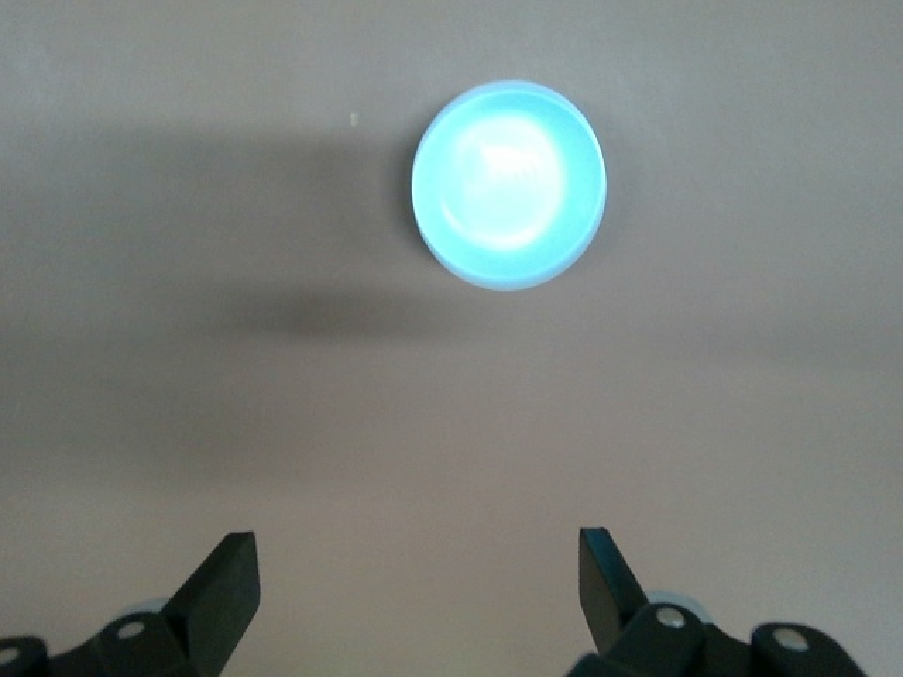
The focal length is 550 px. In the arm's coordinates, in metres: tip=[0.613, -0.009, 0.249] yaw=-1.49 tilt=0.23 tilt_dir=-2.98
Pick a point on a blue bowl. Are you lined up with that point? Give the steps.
Blue bowl: at (510, 184)
Where the gripper would land: (430, 305)
Error right in the image ≈ 0.056 m
Error up in the image ≈ 0.087 m
Image right, in the arm's axes = (cos(yaw), sin(yaw)) = (cos(-1.49), sin(-1.49)) = (0.081, -0.997)
Image up, in the arm's axes = (-sin(yaw), cos(yaw)) = (0.997, 0.081)
Move = error right × image right + error up × image up = 0.056 × (0.081, -0.997) + 0.087 × (0.997, 0.081) = (0.091, -0.049) m
Target = tip + move = (0.613, -0.009) + (0.091, -0.049) = (0.704, -0.058) m
Length of the move = √(0.091² + (-0.049)²) = 0.103 m
Lined up (within 0.02 m)? 0.103 ≥ 0.02, so no
